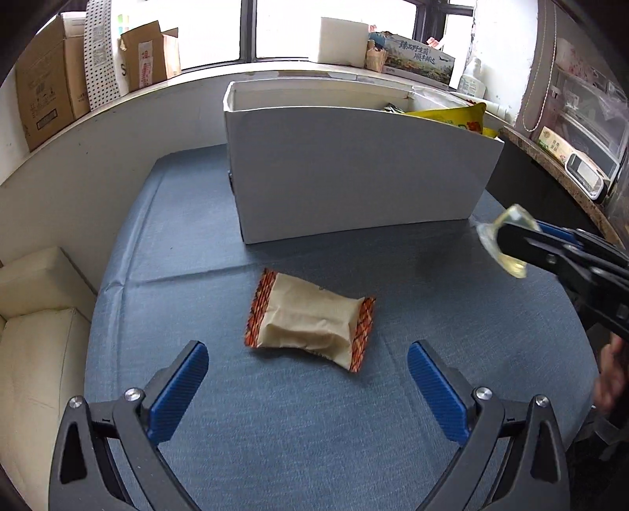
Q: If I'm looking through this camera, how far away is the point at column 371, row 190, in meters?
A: 0.199 m
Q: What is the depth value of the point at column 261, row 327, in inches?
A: 6.0 in
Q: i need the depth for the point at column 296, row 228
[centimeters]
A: 21.3 cm
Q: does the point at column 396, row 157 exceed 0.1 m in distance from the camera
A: yes
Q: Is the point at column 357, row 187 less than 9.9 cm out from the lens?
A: no
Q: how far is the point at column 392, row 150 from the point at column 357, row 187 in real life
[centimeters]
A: 4.4 cm
